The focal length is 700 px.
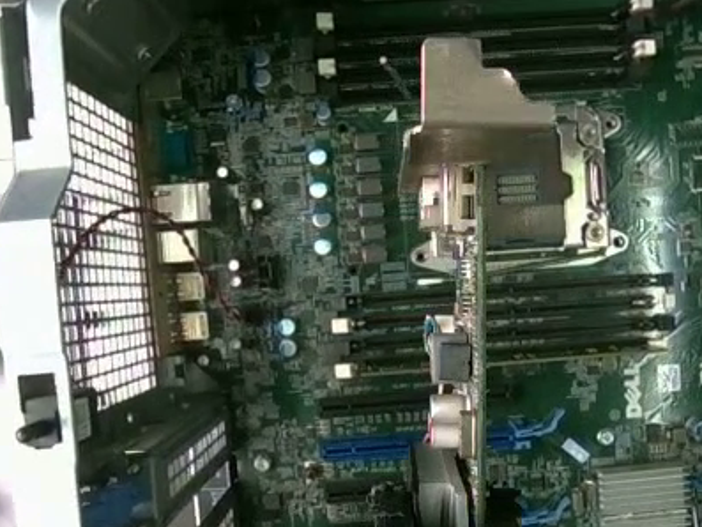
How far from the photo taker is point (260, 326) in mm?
328

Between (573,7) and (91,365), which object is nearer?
(91,365)

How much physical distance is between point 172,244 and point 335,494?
0.443ft

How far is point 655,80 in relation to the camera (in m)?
0.321

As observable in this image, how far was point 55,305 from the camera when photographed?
7.25 inches

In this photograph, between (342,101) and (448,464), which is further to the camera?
(342,101)

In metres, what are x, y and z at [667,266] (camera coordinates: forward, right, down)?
(0.318, 0.149, 0.001)

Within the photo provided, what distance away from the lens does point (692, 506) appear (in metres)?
0.310

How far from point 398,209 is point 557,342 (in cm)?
9.7

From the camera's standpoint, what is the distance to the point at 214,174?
332 mm

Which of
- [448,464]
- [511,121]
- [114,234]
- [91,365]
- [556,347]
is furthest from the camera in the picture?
[556,347]

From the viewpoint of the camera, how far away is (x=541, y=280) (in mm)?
320

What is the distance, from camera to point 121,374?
0.855 feet

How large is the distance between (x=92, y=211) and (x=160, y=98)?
81 millimetres

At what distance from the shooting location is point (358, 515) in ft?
1.063

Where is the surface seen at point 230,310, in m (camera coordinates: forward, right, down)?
(0.325, -0.055, 0.022)

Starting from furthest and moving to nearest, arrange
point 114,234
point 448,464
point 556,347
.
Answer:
1. point 556,347
2. point 114,234
3. point 448,464

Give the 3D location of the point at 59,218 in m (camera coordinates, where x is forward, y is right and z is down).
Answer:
(0.223, -0.090, -0.014)

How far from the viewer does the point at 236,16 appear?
1.096ft

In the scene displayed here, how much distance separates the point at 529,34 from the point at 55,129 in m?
0.216

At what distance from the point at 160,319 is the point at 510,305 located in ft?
0.513

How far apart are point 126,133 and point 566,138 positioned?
0.629ft

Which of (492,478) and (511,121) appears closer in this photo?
(511,121)
